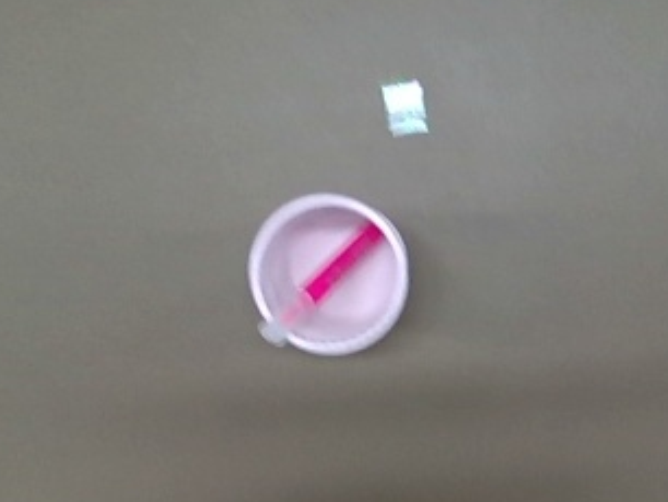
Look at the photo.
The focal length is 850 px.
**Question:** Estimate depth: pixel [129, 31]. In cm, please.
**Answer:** 58cm

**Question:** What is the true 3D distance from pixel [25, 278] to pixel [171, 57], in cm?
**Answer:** 18cm

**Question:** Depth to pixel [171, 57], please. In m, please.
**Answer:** 0.58m

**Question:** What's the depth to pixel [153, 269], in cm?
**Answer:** 59cm

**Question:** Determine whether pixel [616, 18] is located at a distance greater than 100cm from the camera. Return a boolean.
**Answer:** false

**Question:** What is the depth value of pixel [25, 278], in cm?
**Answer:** 60cm

